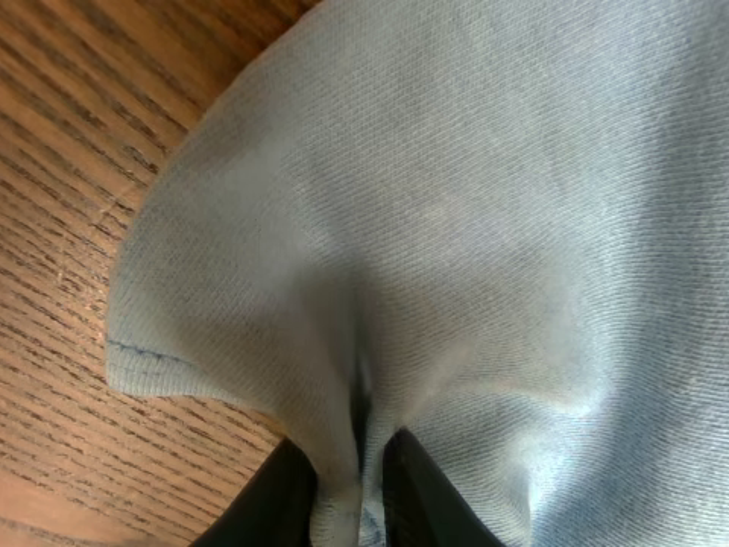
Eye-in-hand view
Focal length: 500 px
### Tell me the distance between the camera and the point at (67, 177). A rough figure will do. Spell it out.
seven centimetres

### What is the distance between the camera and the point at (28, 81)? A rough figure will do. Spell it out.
seven centimetres

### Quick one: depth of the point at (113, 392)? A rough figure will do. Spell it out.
nine centimetres

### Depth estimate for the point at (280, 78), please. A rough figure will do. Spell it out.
seven centimetres

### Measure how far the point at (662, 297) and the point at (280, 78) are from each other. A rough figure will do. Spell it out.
eight centimetres

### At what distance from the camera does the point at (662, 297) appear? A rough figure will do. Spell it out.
nine centimetres

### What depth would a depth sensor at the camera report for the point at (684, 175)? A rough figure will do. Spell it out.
eight centimetres

